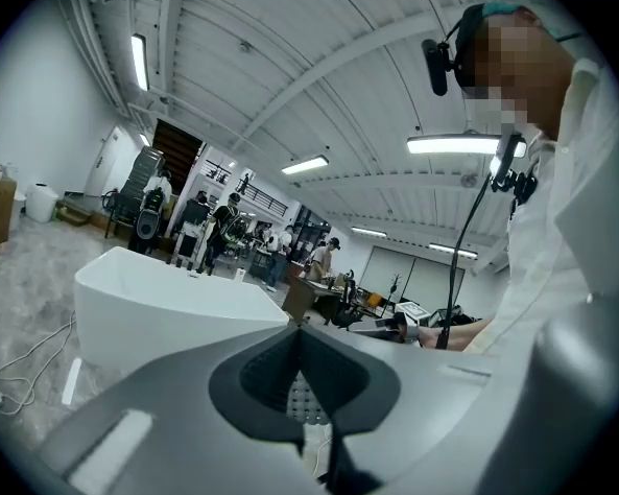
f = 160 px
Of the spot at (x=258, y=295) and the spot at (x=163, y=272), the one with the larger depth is the spot at (x=258, y=295).
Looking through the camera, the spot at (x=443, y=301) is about 3.90 meters away.
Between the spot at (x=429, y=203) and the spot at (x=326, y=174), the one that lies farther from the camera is the spot at (x=326, y=174).
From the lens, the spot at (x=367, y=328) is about 0.30 meters away.
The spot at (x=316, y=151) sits 2.59 meters from the camera.
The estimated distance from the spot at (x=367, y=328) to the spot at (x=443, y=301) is 5.55 meters.
